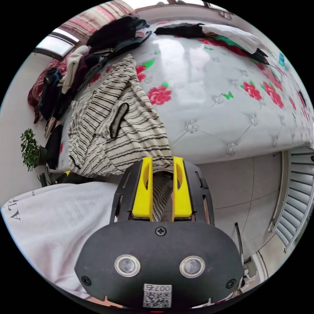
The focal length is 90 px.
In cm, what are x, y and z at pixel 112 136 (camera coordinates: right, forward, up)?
(-13.4, 24.7, 7.0)

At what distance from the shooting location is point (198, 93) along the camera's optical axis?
0.632ft

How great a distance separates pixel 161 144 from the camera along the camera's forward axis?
0.724 feet

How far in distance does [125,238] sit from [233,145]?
10.04 inches

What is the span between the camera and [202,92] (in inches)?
7.45

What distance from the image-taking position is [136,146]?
0.23 meters

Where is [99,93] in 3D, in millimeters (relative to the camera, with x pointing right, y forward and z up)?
(-227, 262, 260)

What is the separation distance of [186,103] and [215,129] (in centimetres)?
9.8

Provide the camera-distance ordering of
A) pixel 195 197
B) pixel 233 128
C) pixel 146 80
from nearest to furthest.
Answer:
pixel 195 197, pixel 233 128, pixel 146 80

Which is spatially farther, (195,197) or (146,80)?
(146,80)

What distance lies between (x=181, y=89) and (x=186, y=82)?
33mm

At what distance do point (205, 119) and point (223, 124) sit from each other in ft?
0.15

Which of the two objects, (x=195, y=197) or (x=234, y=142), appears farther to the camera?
(x=234, y=142)

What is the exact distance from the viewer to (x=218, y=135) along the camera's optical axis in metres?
0.18

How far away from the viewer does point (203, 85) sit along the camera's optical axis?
0.617 feet

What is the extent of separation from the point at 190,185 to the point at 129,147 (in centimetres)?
20.5

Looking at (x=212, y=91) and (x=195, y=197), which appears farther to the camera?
(x=212, y=91)

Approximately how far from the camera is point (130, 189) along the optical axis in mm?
76

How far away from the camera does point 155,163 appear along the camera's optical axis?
23.4cm

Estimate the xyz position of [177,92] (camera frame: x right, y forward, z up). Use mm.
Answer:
(54, 209, 185)

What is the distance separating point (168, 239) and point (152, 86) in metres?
0.33

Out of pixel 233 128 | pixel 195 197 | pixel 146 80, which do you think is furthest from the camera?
pixel 146 80

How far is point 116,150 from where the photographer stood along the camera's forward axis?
0.26 meters
